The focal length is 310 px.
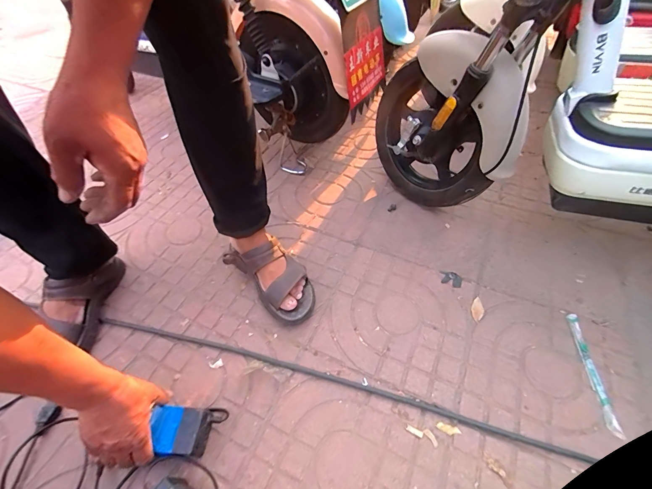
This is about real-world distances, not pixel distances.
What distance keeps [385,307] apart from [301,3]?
0.723 meters

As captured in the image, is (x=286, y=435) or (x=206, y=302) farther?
(x=206, y=302)

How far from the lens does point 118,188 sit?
0.323 metres

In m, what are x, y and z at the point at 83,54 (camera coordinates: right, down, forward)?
(-0.219, -0.172, 0.277)

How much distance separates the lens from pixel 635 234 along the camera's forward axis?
2.677 ft

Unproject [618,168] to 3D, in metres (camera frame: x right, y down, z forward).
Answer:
(0.531, -0.139, 0.557)

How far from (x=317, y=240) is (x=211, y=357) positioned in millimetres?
367

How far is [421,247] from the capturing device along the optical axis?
2.568 ft

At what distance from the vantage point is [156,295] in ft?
2.339

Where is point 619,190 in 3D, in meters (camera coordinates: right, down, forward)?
(0.564, -0.104, 0.589)

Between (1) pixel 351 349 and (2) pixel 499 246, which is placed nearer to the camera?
(1) pixel 351 349

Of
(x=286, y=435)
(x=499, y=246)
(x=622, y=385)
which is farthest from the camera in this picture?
(x=499, y=246)

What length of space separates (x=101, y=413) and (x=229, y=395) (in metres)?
0.210

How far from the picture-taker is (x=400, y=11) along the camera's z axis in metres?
0.951

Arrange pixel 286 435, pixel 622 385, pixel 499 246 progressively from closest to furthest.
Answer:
pixel 286 435
pixel 622 385
pixel 499 246

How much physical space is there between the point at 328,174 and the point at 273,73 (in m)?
0.322

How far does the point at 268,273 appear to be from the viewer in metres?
0.659

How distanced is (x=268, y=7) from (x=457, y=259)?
76.0 centimetres

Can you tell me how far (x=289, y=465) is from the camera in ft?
1.647

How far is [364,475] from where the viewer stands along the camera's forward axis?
1.619 feet

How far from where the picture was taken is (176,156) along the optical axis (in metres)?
1.012

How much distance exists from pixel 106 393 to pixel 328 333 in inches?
15.09
